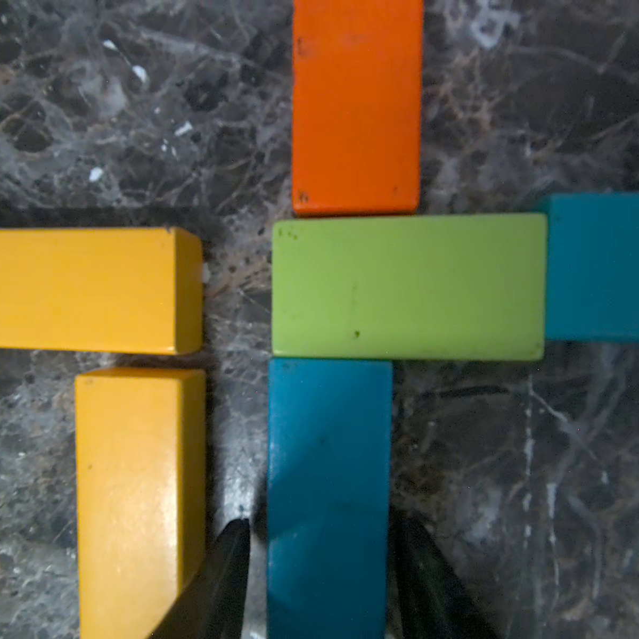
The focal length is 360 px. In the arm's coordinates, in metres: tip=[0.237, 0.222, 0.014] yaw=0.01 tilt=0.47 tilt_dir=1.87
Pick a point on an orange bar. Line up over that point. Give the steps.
Orange bar: at (355, 38)
Spot straight below the gripper: (322, 533)
Gap right in the image: about 0.008 m
Gap up in the image: about 0.111 m
Image right, in the arm's axes = (cos(yaw), sin(yaw)) = (cos(0.01), sin(0.01)) = (1.000, 0.010)
Image up, in the arm's axes = (-sin(yaw), cos(yaw)) = (-0.010, 1.000)
Move = gap right * image right + gap up * image up = 0.008 * (1.000, 0.010) + 0.111 * (-0.010, 1.000) = (0.007, 0.111) m
New position = tip + move = (0.237, 0.222) + (0.007, 0.111) = (0.244, 0.333) m
Distance to move = sqrt(0.007^2 + 0.111^2) = 0.111 m
Lined up to begin with (within 0.02 m)? 0.111 >= 0.02, so no
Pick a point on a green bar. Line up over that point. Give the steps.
Green bar: at (426, 287)
Spot straight below the gripper: (322, 533)
Gap right in the image: about 0.025 m
Gap up in the image: about 0.060 m
Image right, in the arm's axes = (cos(yaw), sin(yaw)) = (cos(0.01), sin(0.01)) = (1.000, 0.010)
Image up, in the arm's axes = (-sin(yaw), cos(yaw)) = (-0.010, 1.000)
Move = gap right * image right + gap up * image up = 0.025 * (1.000, 0.010) + 0.060 * (-0.010, 1.000) = (0.024, 0.060) m
New position = tip + move = (0.237, 0.222) + (0.024, 0.060) = (0.261, 0.282) m
Distance to move = sqrt(0.024^2 + 0.060^2) = 0.065 m
Lined up to begin with (within 0.02 m)? 0.065 >= 0.02, so no
